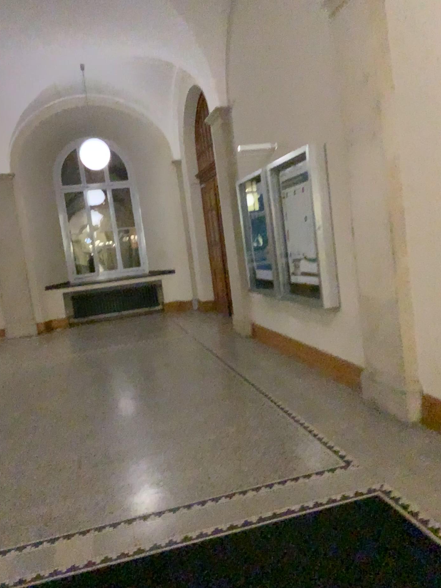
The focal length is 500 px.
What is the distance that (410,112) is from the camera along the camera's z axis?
323cm

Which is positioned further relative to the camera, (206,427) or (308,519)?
(206,427)

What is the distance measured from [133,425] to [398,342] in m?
2.26

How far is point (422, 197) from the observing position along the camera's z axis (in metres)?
3.27

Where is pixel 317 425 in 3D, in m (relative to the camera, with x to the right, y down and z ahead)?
(0.74, 0.99, 3.84)

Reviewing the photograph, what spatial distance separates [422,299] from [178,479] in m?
2.00

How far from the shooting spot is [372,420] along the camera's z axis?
3806 mm

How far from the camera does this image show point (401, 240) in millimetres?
3498

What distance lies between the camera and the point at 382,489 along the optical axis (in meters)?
2.81

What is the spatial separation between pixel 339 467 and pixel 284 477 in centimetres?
34

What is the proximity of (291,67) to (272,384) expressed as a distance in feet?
10.1

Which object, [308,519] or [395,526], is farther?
[308,519]

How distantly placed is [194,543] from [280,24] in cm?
463

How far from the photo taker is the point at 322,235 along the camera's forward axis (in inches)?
185

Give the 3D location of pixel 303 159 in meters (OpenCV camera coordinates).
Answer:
(0.78, -1.25, 4.70)

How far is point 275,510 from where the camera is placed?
272 centimetres

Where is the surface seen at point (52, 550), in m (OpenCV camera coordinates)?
(-0.85, 1.31, 2.58)

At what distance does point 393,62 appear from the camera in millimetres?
3323

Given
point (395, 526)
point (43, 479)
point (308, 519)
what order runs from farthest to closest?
point (43, 479) > point (308, 519) > point (395, 526)

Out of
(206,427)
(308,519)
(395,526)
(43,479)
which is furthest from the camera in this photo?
(206,427)

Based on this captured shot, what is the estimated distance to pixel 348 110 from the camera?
147 inches

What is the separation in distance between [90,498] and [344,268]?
2.76 metres
